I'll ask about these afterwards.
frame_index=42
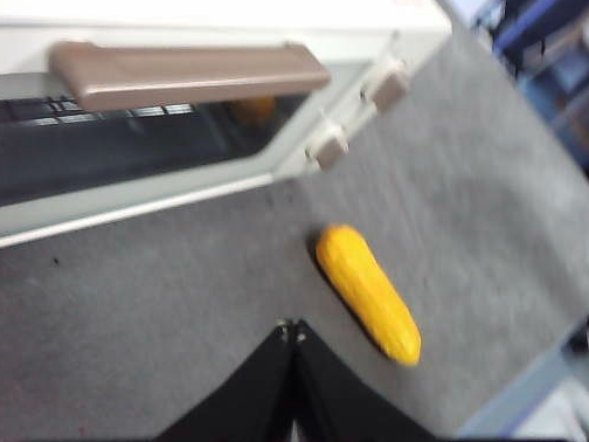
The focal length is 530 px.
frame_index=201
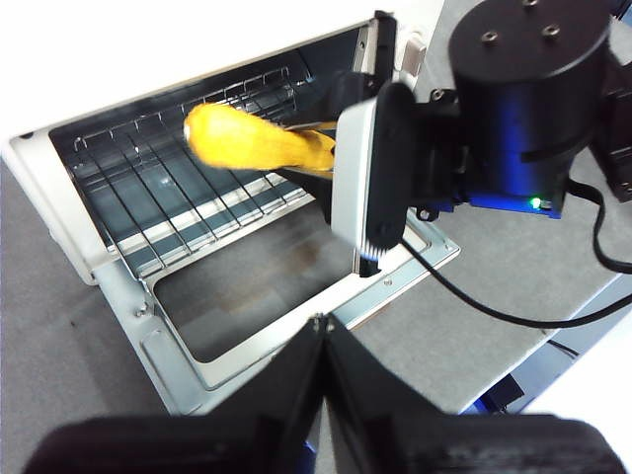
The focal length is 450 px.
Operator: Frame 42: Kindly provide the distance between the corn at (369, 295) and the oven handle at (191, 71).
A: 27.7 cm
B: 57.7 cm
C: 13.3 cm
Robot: A
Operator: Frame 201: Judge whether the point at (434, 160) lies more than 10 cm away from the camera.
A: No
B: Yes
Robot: B
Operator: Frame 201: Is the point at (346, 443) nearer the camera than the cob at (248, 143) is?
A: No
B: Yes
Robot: B
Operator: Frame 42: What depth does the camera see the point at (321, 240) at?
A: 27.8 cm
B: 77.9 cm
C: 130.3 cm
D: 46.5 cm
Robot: D
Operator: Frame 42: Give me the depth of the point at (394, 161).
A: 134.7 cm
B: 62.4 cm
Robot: B
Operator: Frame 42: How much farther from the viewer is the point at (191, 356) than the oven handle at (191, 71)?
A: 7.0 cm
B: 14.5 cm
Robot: B
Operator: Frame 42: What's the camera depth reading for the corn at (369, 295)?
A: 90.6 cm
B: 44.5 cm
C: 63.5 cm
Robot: B
